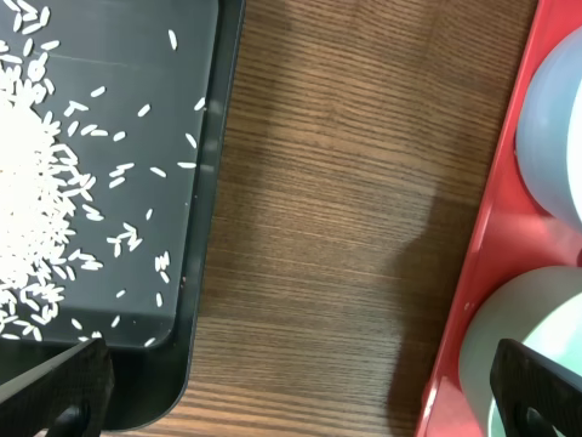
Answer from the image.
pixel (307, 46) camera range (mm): 166
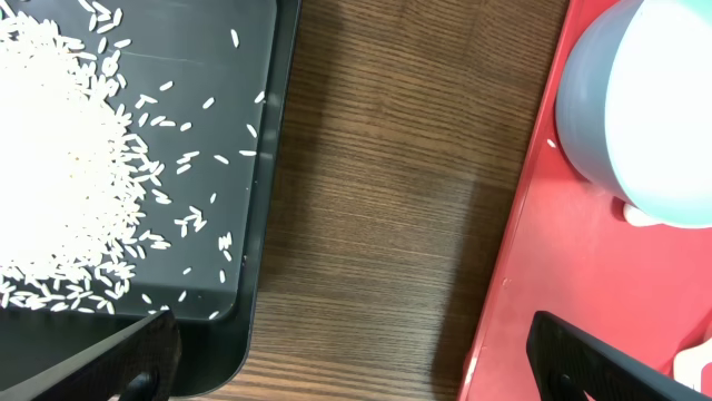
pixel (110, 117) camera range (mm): 152
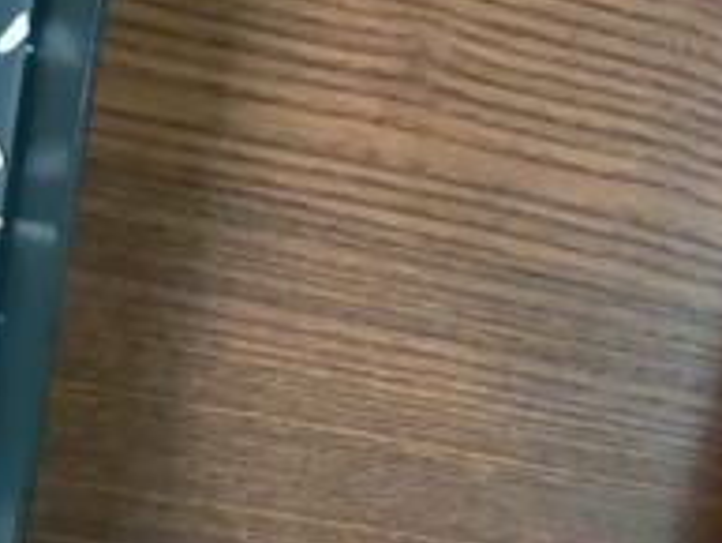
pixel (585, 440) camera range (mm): 193
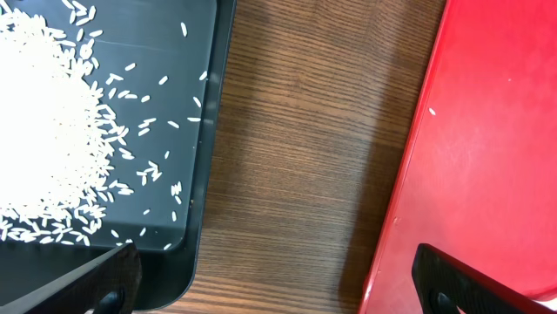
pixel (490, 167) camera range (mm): 214
